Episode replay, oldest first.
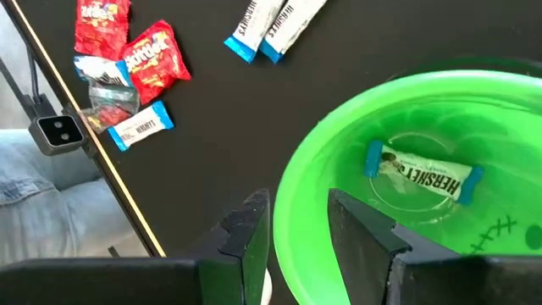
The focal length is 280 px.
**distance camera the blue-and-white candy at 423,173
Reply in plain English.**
Depth: 231 mm.

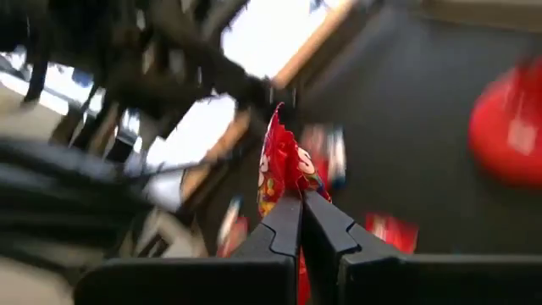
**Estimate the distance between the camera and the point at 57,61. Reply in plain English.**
The camera is 215 mm from the point at 57,61.

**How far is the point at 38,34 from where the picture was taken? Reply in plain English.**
Looks like 203 mm.

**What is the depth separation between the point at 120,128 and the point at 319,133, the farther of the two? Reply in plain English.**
The gap is 341 mm.

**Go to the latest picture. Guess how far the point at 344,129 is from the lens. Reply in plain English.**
Approximately 537 mm.

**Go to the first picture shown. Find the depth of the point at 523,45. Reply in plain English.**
Looks like 204 mm.

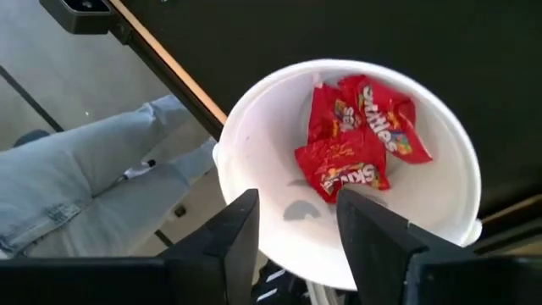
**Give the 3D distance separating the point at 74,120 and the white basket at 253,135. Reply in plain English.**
The distance is about 1900 mm.

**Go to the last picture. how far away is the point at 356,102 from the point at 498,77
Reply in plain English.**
Somewhere around 108 mm.

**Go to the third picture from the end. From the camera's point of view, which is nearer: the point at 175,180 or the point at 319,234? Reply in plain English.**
The point at 319,234, by the look of it.

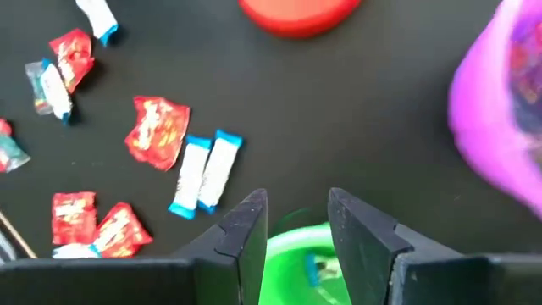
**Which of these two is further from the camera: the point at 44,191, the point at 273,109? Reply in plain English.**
The more distant is the point at 44,191.

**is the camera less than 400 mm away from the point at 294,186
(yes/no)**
yes

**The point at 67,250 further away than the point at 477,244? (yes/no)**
yes

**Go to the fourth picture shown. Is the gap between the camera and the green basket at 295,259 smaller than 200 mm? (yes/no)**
no

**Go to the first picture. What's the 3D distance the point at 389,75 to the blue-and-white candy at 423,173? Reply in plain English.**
About 89 mm, straight-line.

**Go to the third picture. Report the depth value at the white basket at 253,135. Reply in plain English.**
Estimated at 204 mm.

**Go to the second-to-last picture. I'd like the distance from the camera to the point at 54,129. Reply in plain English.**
About 1761 mm from the camera.

